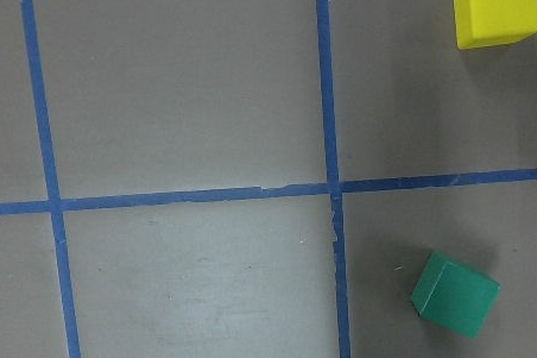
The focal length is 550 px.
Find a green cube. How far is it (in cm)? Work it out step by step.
Location: (453, 295)
Edge pixels: (420, 279), (487, 313)
Apparent span = sqrt((487 - 420)**2 + (313 - 279)**2) = 75 px
Real span ~ 6.0 cm
Depth = focal length * real span / apparent span = 550 * 6.0 / 75 = 44.0 cm
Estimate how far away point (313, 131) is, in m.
0.465
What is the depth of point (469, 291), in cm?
43.6
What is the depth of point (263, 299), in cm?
48.6
